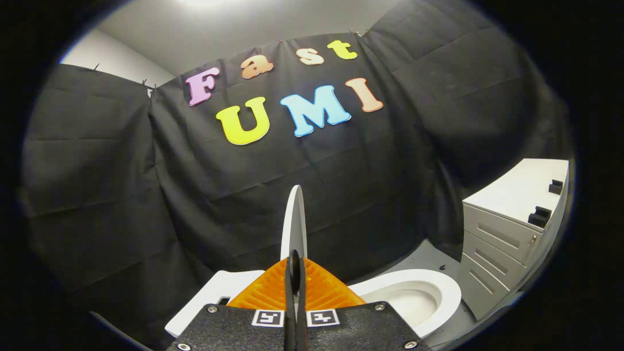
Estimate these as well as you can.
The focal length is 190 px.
real distance the point at (317, 186) to the point at (195, 228): 814 millimetres
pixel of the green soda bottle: Not in view
Euclidean distance the point at (344, 237) to the black cloth wall at (156, 185): 1274 millimetres
viewer distance to the point at (168, 64): 1648 millimetres
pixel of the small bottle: No small bottle in view
